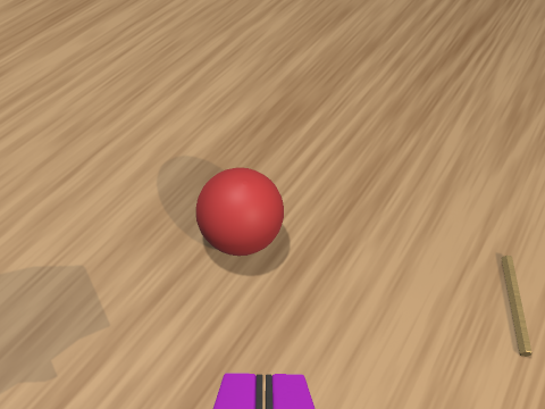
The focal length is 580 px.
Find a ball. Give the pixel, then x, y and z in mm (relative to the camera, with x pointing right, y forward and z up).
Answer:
(240, 211), at (-14, 243, -3)

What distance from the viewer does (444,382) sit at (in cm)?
24.8

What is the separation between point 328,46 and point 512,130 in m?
0.13

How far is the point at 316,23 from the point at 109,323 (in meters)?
0.26

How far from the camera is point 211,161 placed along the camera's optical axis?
30.6cm

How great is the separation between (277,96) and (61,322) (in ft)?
0.59

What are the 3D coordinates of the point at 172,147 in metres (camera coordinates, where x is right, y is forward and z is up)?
(-0.053, 0.309, 0.030)

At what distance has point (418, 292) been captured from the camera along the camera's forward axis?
27.5 cm

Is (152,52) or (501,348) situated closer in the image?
(501,348)

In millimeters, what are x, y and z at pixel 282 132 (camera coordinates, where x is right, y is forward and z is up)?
(5, 329, 41)

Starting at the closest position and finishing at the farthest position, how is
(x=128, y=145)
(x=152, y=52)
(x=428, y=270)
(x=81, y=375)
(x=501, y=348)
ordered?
(x=81, y=375) < (x=501, y=348) < (x=428, y=270) < (x=128, y=145) < (x=152, y=52)

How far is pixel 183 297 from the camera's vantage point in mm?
254

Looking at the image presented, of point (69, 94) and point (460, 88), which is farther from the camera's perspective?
point (460, 88)

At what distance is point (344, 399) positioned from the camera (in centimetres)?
23.7

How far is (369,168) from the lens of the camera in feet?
1.05

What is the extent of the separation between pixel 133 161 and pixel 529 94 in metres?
0.26

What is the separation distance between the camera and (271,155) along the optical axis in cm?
31.6

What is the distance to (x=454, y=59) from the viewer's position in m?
0.40
